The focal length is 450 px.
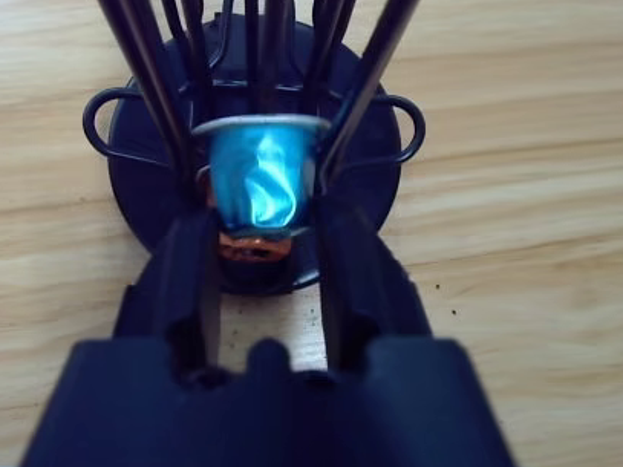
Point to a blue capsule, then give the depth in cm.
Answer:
(257, 173), 10.2 cm

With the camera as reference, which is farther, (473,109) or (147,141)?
(473,109)

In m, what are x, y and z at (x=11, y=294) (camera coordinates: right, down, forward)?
(-0.109, 0.022, 0.155)

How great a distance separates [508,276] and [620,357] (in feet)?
0.17

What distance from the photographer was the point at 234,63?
0.17 m

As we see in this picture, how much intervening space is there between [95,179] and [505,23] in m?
0.18

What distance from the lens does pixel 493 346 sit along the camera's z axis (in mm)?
176

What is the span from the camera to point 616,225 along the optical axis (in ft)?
0.63

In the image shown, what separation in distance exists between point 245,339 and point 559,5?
0.644 ft

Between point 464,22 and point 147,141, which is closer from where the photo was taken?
point 147,141

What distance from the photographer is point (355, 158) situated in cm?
17.1

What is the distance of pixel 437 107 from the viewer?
0.19 m

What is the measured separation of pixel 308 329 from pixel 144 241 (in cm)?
6.8

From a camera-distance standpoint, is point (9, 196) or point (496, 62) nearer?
point (9, 196)

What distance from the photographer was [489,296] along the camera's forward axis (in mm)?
180

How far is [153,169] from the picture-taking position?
162 mm

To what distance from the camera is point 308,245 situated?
0.540ft

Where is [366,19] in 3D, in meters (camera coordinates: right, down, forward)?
(0.023, -0.091, 0.196)
